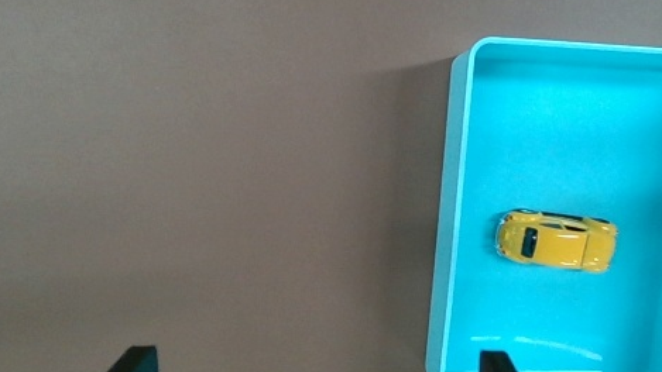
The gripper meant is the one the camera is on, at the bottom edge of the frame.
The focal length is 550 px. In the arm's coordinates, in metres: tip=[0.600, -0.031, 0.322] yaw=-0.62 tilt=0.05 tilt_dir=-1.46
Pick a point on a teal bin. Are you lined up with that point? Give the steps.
Teal bin: pixel (661, 141)
Where the gripper would land: (332, 177)
Error right in the image ~ 0.297 m
Error up in the image ~ 0.026 m
Image right, in the arm's axes = (cos(yaw), sin(yaw)) = (cos(-0.62), sin(-0.62)) = (0.814, -0.581)
Image up, in the arm's axes = (-sin(yaw), cos(yaw)) = (0.581, 0.814)
Move = error right * image right + error up * image up = 0.297 * (0.814, -0.581) + 0.026 * (0.581, 0.814) = (0.257, -0.151) m
Target = tip + move = (0.600, -0.031) + (0.257, -0.151) = (0.857, -0.182) m
Distance to move = sqrt(0.257**2 + (-0.151)**2) = 0.298 m
Lined up (within 0.02 m)? 0.298 >= 0.02, so no
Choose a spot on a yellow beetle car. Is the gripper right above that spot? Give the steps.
Yellow beetle car: pixel (558, 240)
Where the gripper would land: (332, 177)
Error right in the image ~ 0.191 m
Error up in the image ~ -0.053 m
Image right, in the arm's axes = (cos(yaw), sin(yaw)) = (cos(-0.62), sin(-0.62)) = (0.814, -0.581)
Image up, in the arm's axes = (-sin(yaw), cos(yaw)) = (0.581, 0.814)
Move = error right * image right + error up * image up = 0.191 * (0.814, -0.581) + (-0.053) * (0.581, 0.814) = (0.125, -0.154) m
Target = tip + move = (0.600, -0.031) + (0.125, -0.154) = (0.725, -0.185) m
Distance to move = sqrt(0.125**2 + (-0.154)**2) = 0.198 m
Lined up (within 0.02 m)? 0.198 >= 0.02, so no
